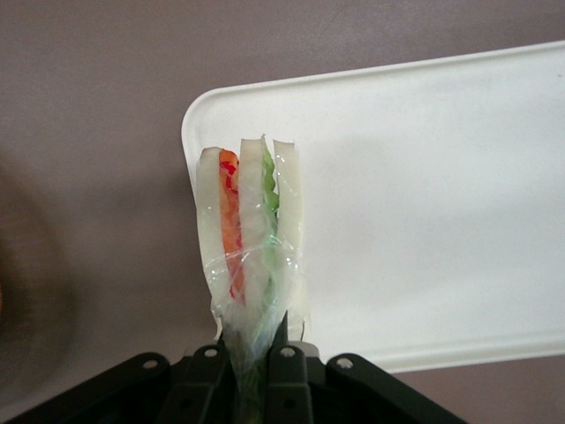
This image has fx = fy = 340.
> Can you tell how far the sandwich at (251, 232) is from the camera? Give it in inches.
5.4
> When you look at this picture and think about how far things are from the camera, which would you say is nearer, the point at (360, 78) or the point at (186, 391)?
point at (186, 391)
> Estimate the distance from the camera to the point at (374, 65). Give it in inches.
9.8
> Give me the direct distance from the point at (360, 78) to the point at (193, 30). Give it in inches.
4.9
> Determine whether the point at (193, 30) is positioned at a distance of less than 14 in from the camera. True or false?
true
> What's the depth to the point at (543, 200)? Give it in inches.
10.9
